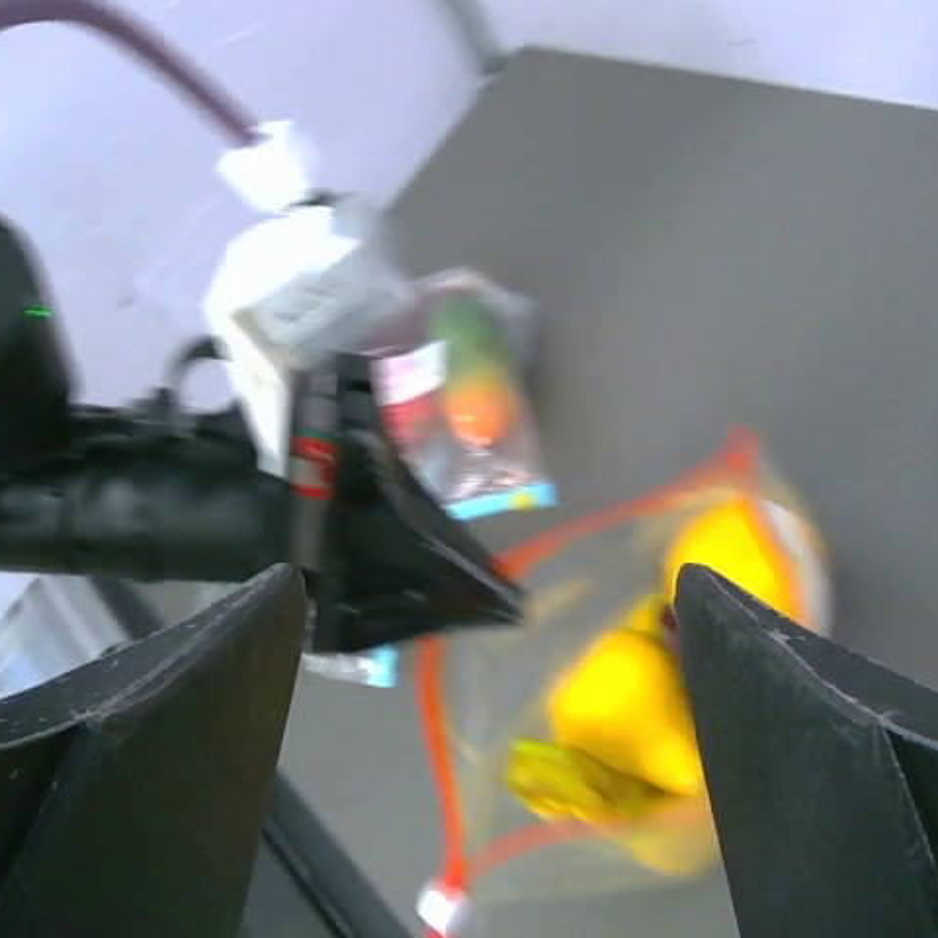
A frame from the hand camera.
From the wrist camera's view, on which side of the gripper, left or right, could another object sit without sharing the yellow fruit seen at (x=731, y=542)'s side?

Left.

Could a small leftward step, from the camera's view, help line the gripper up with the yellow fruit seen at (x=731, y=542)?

No.

